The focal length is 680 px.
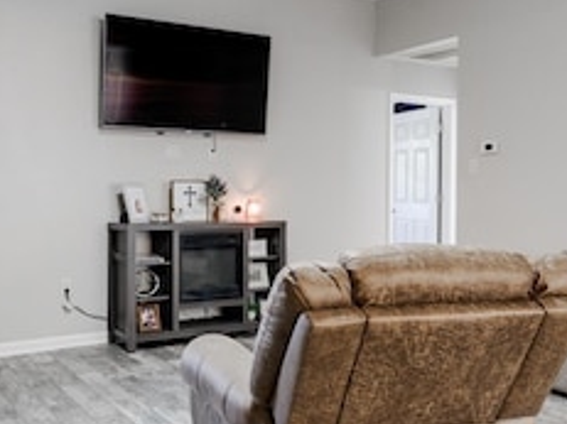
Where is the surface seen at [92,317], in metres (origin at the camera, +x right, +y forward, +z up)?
(-1.42, 4.86, -0.77)

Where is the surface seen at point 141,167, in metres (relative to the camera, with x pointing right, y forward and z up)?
(-1.10, 5.06, 0.34)

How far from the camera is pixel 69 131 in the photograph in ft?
15.4

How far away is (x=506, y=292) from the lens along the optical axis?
1.94 m

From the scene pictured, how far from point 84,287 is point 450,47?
369cm

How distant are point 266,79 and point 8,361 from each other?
9.50 ft

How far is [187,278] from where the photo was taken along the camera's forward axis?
5.02 m

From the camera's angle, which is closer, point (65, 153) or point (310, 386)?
point (310, 386)

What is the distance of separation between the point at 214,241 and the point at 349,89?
79.1 inches

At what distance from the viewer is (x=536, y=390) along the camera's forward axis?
84.2 inches

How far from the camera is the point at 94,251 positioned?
4.86 meters

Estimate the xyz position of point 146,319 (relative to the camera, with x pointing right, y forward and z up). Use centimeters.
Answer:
(-101, 482, -77)

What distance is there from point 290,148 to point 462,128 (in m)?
1.38

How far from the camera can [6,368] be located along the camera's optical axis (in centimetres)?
416

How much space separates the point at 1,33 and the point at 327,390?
366cm

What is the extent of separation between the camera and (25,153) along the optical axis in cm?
450

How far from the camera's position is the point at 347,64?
6.16 meters

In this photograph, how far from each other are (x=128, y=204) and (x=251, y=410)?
3.20m

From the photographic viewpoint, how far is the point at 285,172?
19.1ft
